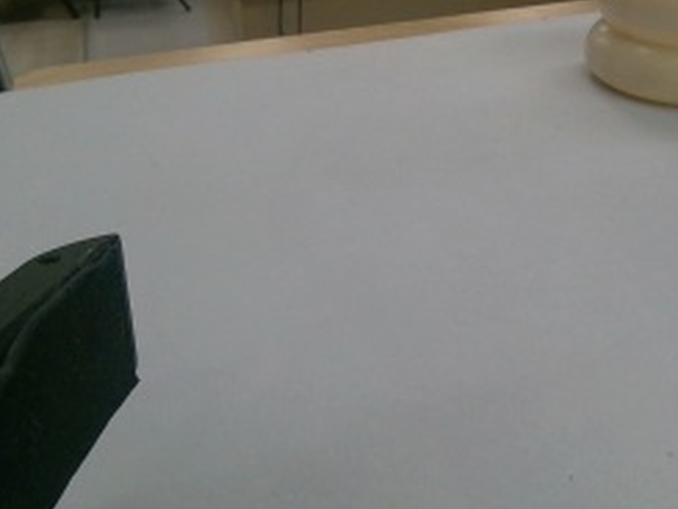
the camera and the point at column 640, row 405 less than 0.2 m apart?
yes
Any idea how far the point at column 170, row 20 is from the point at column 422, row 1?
The estimated distance from the point at column 422, row 1 to the point at column 170, row 20 is 1.645 m.
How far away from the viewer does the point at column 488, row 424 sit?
The depth of the point at column 488, row 424 is 0.168 m.
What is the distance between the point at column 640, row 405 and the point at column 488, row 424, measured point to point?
distance from the point at column 640, row 405 to the point at column 488, row 424 is roughly 0.046 m
